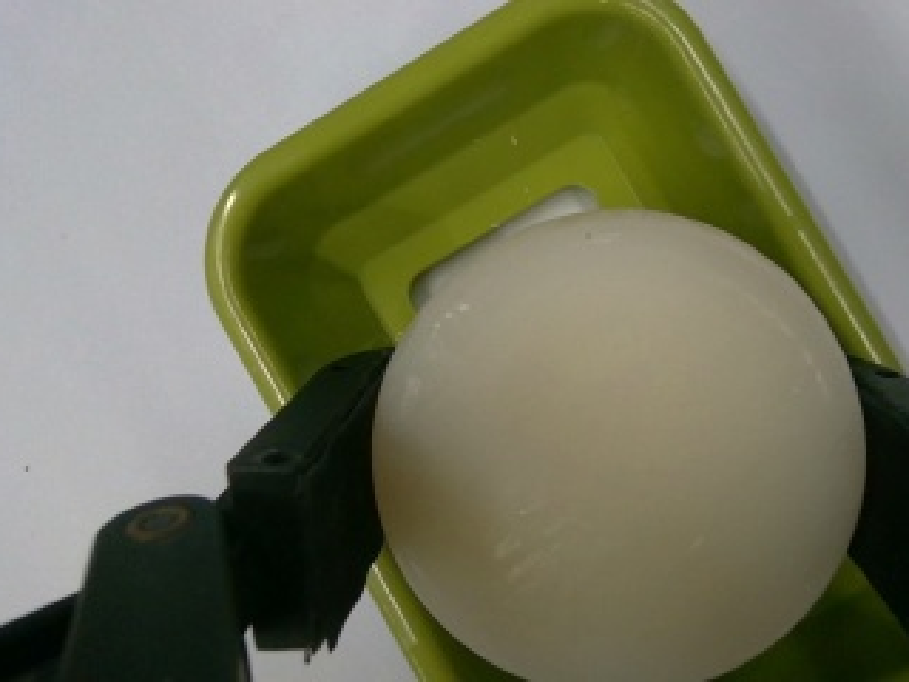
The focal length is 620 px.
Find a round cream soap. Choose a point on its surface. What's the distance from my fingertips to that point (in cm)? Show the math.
Where the fingertips would meet: at (590, 376), depth ~ 11.2 cm
Round cream soap: at (620, 433), depth ~ 7.0 cm
Forward = object depth - fingertip depth = 7.0 - 11.2 = -4.2 cm
Right of the fingertips ~ 0.0 cm
Down from the fingertips ~ 0.4 cm
Distance = sqrt(forward**2 + right**2 + down**2) = sqrt((-4.2)**2 + 0.0**2 + 0.4**2) = 4.2 cm
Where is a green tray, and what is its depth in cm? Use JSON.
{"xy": [575, 95], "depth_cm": 11.6}
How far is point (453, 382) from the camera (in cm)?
7.3
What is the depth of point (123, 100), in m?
0.141
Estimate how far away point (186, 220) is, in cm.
13.9
